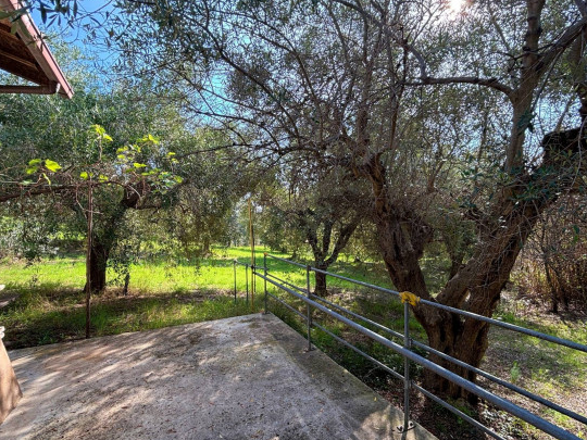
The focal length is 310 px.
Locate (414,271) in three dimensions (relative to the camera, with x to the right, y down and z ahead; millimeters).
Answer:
(1912, 797, 4844)

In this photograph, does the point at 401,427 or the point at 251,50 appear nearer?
the point at 401,427

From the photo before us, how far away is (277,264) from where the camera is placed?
17.7 metres

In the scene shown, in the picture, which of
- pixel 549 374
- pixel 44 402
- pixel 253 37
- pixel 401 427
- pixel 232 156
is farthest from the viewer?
pixel 549 374

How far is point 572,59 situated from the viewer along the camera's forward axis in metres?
2.83

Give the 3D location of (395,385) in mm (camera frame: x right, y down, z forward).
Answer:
(1668, 2693, 5097)

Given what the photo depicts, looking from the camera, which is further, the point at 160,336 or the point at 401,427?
the point at 160,336

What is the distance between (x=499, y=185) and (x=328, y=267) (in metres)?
7.09

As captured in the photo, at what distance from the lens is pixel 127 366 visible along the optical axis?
343 cm

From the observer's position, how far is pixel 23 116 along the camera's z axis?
5.48m

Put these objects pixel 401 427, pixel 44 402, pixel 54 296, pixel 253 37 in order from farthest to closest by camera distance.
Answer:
1. pixel 54 296
2. pixel 253 37
3. pixel 44 402
4. pixel 401 427

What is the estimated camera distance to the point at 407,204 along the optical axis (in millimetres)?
4765

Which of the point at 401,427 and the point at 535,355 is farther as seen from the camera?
the point at 535,355

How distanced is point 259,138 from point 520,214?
3.45 m

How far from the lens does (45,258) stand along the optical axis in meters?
6.34

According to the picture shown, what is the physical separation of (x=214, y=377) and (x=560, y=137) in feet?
13.3

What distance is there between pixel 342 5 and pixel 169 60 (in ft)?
7.66

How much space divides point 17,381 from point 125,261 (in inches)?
149

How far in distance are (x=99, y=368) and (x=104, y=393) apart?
649mm

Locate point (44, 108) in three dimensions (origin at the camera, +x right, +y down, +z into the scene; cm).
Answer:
(-436, -197, 545)

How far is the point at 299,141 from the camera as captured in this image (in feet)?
13.2

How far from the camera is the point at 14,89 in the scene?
316 centimetres

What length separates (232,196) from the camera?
231 inches
